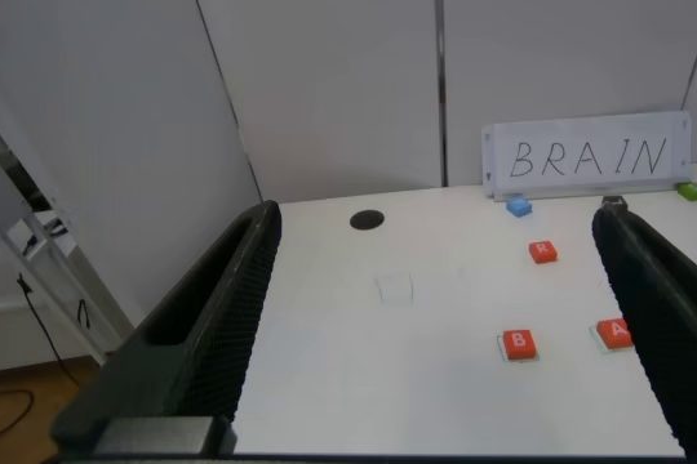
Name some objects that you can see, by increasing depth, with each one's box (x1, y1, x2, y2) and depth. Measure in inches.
- red letter block: [503, 330, 537, 361], 18.1 in
- red letter block: [596, 318, 632, 349], 18.1 in
- red letter block: [529, 241, 558, 264], 22.8 in
- blue block: [506, 197, 532, 218], 26.4 in
- white sign board: [481, 111, 691, 200], 27.5 in

